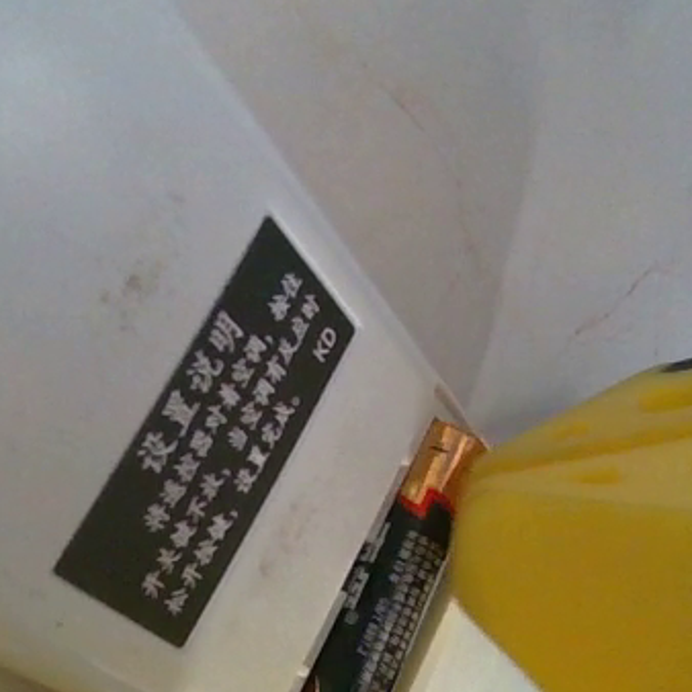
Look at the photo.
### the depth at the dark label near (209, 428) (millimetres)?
Estimated at 72 millimetres.

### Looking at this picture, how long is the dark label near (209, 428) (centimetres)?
It's 3.7 centimetres long.

